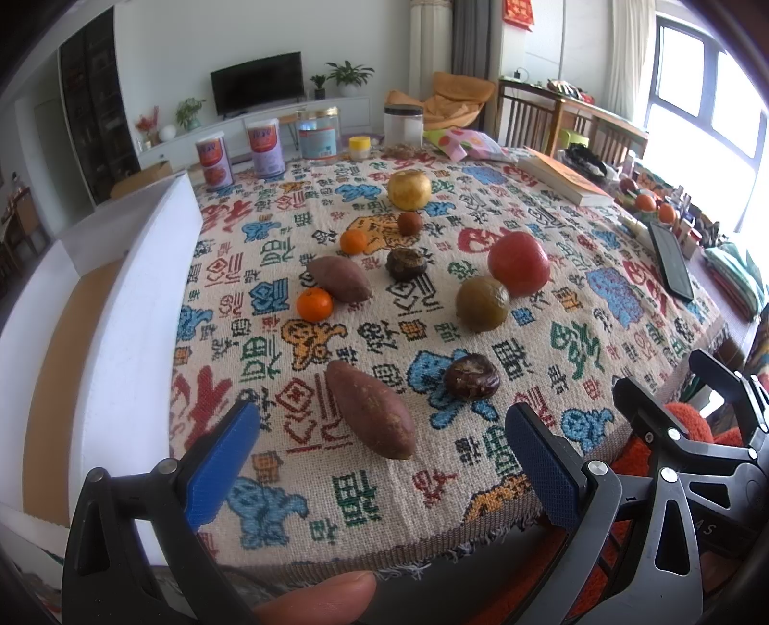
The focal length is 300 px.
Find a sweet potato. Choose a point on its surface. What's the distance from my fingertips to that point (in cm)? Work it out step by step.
Where the fingertips would meet: pixel (379, 395), depth ≈ 13.1 cm
Sweet potato: pixel (370, 416), depth ≈ 17.7 cm
Ahead = object depth - fingertip depth = 17.7 - 13.1 = 4.6 cm
Right of the fingertips ≈ -0.6 cm
Down from the fingertips ≈ 2.6 cm
Total distance = √(ahead² + right² + down²) = √(4.6² + (-0.6)² + 2.6²) = 5.3 cm
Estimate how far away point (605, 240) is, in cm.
38.7
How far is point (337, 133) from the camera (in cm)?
52.3
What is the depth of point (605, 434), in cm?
18.6
